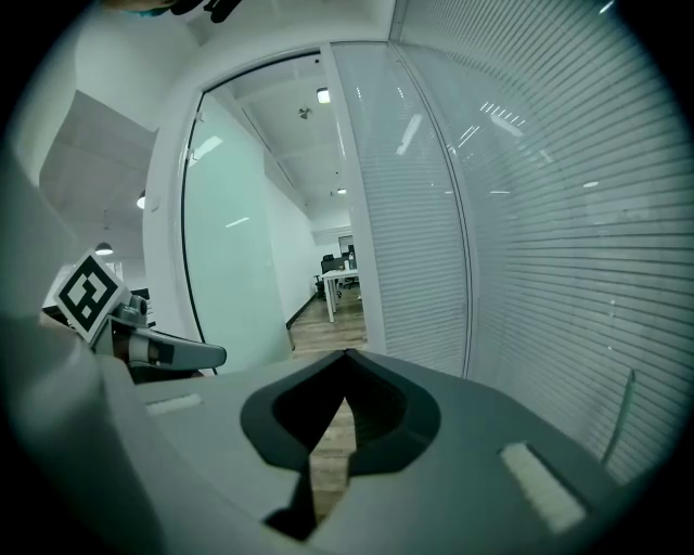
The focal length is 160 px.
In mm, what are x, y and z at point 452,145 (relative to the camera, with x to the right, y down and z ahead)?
(458, -556, 543)

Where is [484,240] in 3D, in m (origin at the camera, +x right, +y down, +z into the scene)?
(0.526, -0.123, 0.525)

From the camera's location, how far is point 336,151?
326.5 centimetres

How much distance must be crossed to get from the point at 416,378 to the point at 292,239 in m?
3.70

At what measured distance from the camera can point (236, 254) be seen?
1.05 m

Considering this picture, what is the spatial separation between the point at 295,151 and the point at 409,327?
12.978 feet

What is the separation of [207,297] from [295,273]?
2.60m

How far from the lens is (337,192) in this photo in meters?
4.72

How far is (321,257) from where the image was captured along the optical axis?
503.8 cm

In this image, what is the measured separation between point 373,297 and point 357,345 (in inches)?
51.97

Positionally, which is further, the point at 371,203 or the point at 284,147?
the point at 284,147

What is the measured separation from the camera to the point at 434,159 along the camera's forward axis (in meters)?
0.59

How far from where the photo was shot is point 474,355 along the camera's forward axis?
0.60 meters

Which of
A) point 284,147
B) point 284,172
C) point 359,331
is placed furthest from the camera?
point 284,172

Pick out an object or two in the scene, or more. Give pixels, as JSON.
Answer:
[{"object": "slim rod", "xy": [621, 416]}]

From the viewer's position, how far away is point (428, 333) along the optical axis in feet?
2.11

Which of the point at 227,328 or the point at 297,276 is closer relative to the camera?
the point at 227,328

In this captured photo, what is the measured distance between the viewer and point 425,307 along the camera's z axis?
63.4 cm
